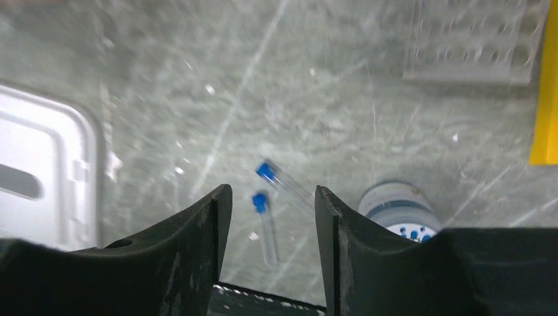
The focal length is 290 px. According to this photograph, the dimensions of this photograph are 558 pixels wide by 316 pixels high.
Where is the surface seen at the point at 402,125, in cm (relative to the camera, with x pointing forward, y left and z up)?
(24.6, -10.2, 2.7)

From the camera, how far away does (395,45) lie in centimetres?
22.9

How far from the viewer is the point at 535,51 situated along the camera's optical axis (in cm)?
19.6

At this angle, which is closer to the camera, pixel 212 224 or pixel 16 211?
pixel 212 224

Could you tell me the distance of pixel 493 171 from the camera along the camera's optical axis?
0.797ft

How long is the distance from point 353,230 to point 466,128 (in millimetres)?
207

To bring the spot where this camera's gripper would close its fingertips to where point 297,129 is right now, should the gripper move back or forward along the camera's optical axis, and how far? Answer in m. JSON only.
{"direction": "forward", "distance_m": 0.116}

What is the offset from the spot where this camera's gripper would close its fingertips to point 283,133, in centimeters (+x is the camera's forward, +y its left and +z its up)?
(12.0, -0.5, 4.1)

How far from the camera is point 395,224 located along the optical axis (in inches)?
7.93

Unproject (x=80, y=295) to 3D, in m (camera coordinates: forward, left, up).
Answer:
(0.043, 0.031, -0.021)

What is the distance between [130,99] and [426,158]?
0.292 metres

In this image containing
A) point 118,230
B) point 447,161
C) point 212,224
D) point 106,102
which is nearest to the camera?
point 212,224

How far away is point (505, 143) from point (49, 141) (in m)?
0.449

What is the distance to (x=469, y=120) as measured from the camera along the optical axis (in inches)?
9.25

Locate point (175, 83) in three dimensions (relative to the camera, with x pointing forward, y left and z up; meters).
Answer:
(0.275, 0.105, 0.070)

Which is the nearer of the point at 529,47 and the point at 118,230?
the point at 529,47

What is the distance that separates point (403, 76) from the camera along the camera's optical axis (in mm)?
233

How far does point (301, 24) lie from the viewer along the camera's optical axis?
0.781 feet

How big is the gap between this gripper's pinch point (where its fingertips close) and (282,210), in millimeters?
150

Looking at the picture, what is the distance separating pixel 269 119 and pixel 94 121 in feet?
0.641

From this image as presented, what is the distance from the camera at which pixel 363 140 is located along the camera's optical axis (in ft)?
0.843

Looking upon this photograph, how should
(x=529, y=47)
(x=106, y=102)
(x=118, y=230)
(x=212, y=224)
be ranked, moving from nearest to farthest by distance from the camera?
(x=212, y=224) < (x=529, y=47) < (x=106, y=102) < (x=118, y=230)

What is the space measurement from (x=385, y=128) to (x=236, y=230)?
0.187m

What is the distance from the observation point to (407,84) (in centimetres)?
23.6

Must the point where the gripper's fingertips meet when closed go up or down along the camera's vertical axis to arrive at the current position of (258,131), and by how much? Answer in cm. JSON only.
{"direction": "up", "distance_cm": 4.2}

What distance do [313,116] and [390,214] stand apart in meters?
0.107
